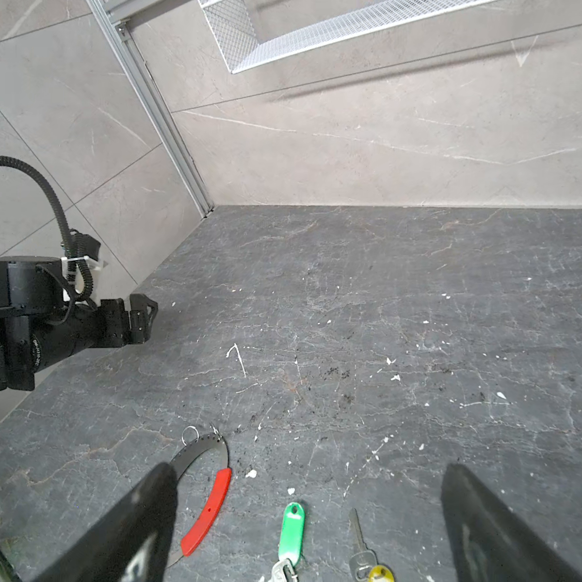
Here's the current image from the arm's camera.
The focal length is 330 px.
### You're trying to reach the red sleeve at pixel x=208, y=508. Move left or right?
Left, judging by the image.

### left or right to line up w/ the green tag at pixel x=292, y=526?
Going by the photo, left.

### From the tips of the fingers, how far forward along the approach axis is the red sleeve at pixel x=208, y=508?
Close to 6.2 inches.

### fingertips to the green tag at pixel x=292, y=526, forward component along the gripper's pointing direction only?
Looks like 5.0 inches.

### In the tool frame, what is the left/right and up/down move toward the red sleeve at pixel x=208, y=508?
Shift 4.2 inches left and 10.6 inches down.

